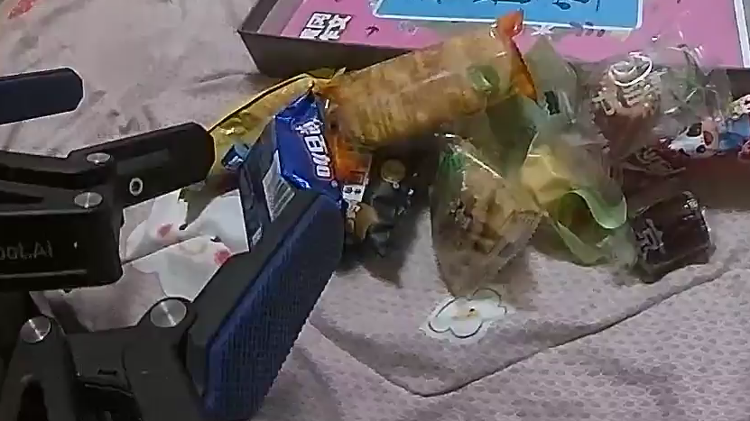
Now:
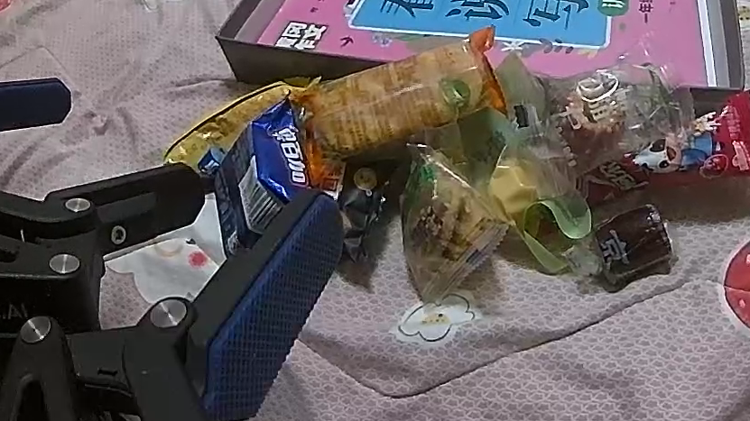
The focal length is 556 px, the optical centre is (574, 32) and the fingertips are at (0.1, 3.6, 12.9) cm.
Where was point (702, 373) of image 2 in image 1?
[742, 367]
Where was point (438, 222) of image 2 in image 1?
[467, 215]
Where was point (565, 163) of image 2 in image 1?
[599, 150]
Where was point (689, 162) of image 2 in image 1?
[726, 147]
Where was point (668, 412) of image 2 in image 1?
[707, 408]
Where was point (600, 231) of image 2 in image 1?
[636, 220]
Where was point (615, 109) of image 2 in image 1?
[650, 92]
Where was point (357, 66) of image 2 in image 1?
[383, 55]
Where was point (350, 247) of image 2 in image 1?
[378, 241]
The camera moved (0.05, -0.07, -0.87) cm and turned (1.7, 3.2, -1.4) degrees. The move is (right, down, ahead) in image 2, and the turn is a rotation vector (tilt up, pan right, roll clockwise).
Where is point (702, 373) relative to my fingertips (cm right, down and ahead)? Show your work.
Same point in image 1: (742, 367)
Lens distortion: large, but it mostly cancels out here
With the camera's turn undone = (742, 367) rotated by (-1.7, -3.2, 1.4) degrees = (703, 388)
Disparity in y = 388 − 373 = 15 px
Pixels from centre = 388 − 32 = 356 px
Depth = (focal length × move down − pixels from centre × move ahead) ÷ disparity = (556 × (-0.07) − 356 × (-0.87)) ÷ 15 = (-38.92 − (-309.72)) ÷ 15 = 270.8 ÷ 15 = 18.1 cm
Right of the camera ≈ 4.9 cm
Down from the camera ≈ 13.2 cm
Offset = (right, down, depth) − fingertips = (4.9, 13.2, 18.1) − (0.1, 3.6, 12.9) = (4.8, 9.6, 5.2) cm
Between the fingers? no
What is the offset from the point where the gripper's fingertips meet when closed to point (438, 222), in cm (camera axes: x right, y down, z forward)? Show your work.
Same point in image 1: (467, 215)
Lens distortion: too large to triangulate
Estimated depth ≈ 20.1 cm
Right of the camera ≈ -5.3 cm
Down from the camera ≈ 7.3 cm
Offset = (right, down, depth) − fingertips = (-5.3, 7.3, 20.1) − (0.1, 3.6, 12.9) = (-5.4, 3.7, 7.2) cm
Between the fingers? no
